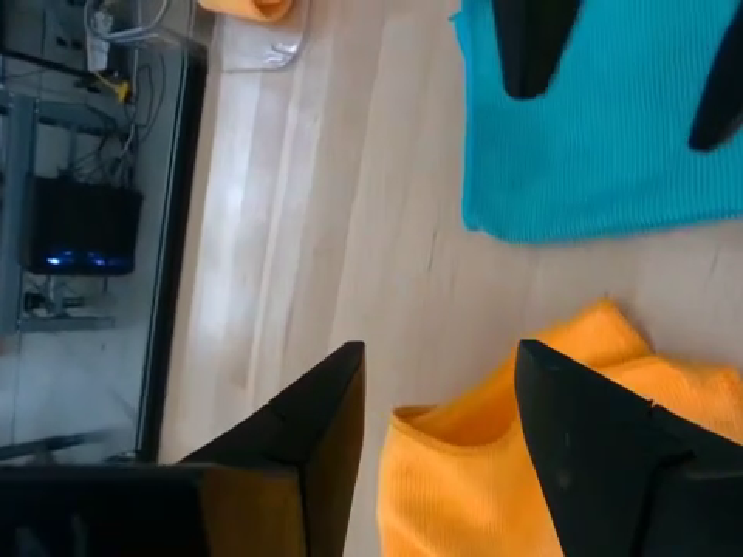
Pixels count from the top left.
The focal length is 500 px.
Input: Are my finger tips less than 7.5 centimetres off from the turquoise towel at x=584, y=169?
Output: no
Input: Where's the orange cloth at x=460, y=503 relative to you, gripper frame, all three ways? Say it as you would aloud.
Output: right: two centimetres, down: ten centimetres, forward: seven centimetres
